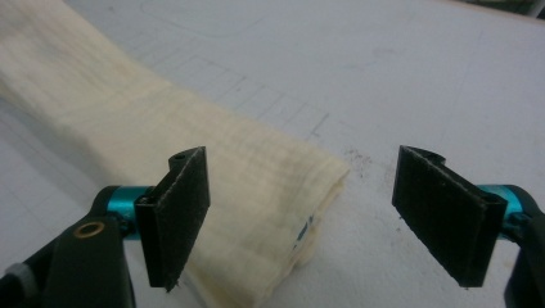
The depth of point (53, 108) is 178 millimetres.
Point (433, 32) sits 286 millimetres from the camera.
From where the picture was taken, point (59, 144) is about 184 millimetres away.
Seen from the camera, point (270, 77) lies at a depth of 233 millimetres.
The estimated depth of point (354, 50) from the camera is 262 millimetres.
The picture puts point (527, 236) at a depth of 61 millimetres.
